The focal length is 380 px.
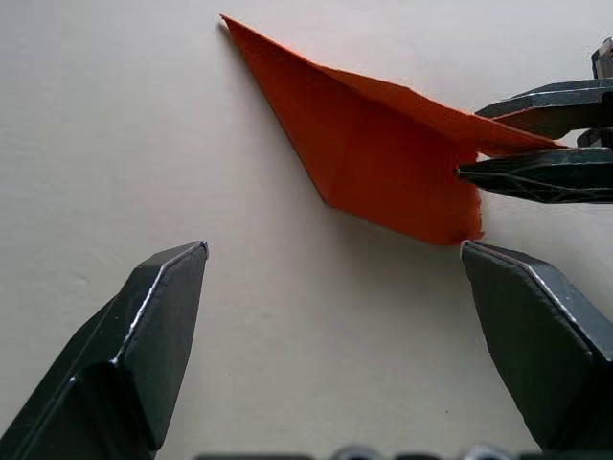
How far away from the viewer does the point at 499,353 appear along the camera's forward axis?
84mm

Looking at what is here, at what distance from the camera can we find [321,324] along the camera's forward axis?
0.147 metres

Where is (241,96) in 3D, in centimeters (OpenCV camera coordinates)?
(-3.1, -6.3, 17.9)

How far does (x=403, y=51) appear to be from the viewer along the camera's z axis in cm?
20.3

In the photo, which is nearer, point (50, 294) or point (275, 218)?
point (50, 294)

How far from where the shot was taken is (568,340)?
6.1 cm

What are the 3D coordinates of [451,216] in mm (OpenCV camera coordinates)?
(68, -6, 178)

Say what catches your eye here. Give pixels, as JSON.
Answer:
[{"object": "folded orange paper airplane", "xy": [374, 152]}]

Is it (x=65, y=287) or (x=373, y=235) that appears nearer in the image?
(x=65, y=287)

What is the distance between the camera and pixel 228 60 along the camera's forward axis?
0.607ft

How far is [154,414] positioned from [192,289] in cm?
3.1

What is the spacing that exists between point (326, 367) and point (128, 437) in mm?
88

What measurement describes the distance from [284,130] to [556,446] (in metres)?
0.149

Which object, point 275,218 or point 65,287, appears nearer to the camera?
point 65,287

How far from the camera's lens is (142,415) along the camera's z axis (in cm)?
6.2

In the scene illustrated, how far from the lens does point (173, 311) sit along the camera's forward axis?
76 mm

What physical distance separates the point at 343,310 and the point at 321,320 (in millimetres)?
10

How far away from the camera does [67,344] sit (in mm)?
61
